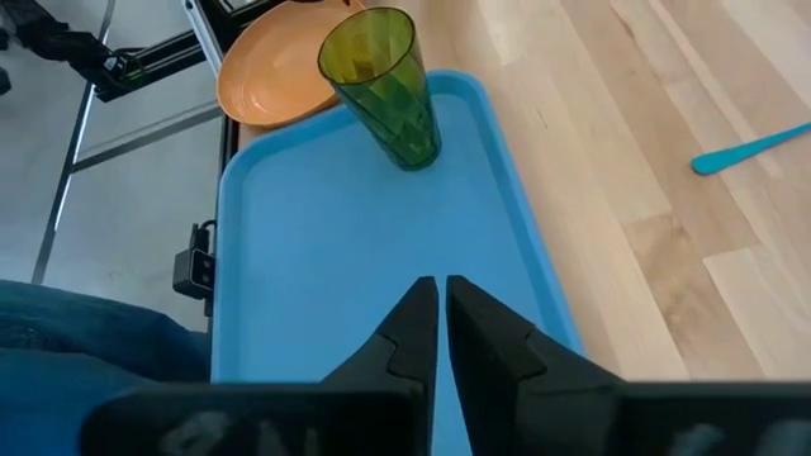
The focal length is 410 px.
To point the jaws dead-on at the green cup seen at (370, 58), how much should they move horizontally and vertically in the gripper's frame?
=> left by 4.4cm / up by 7.0cm
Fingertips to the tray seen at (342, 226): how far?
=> ~37.7cm
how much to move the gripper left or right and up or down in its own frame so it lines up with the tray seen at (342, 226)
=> left by 8.3cm / down by 10.9cm
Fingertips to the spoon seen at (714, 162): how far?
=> ~38.9cm
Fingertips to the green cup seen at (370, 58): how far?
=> ~34.7cm
